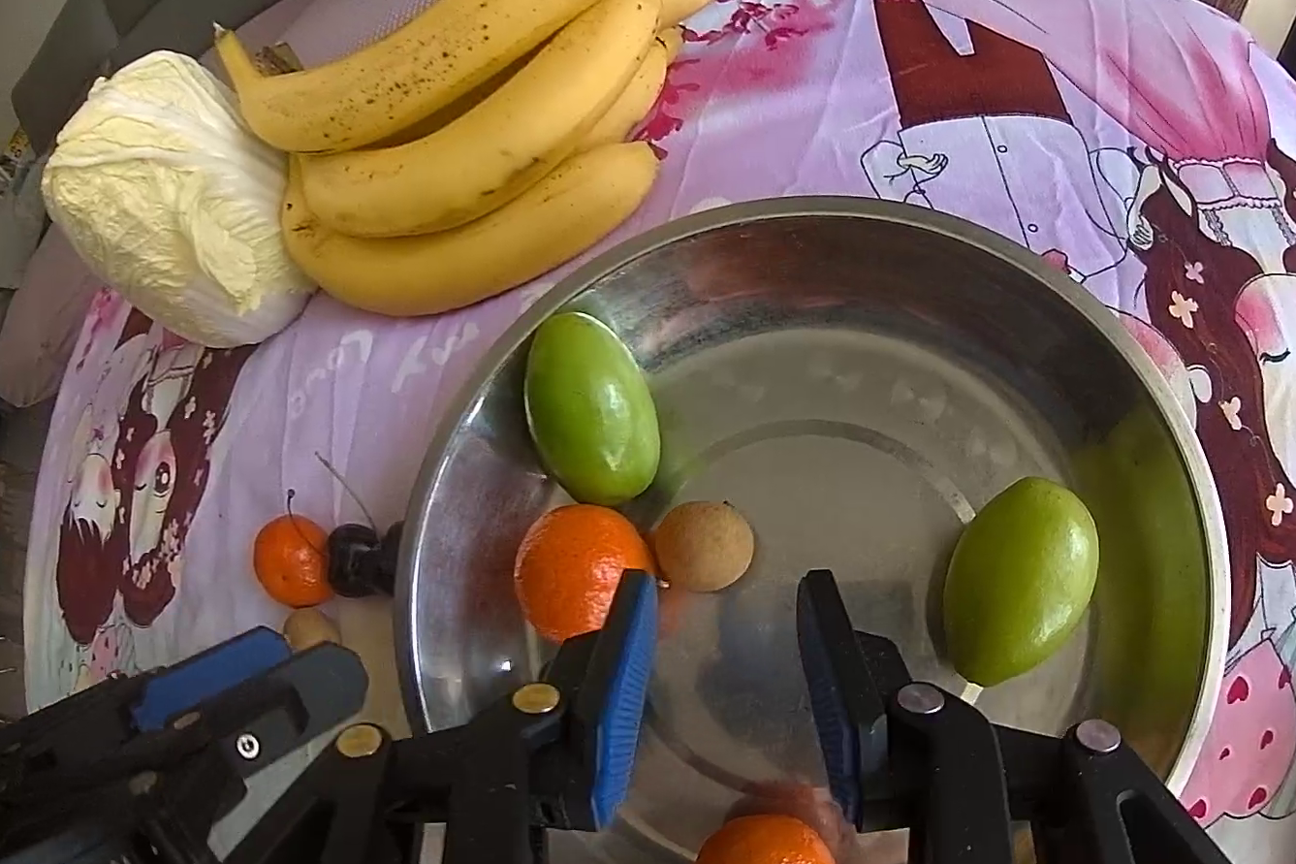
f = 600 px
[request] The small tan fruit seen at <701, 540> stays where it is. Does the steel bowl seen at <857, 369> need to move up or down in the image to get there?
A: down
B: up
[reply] A
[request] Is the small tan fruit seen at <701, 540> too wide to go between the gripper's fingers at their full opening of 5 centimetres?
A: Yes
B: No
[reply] B
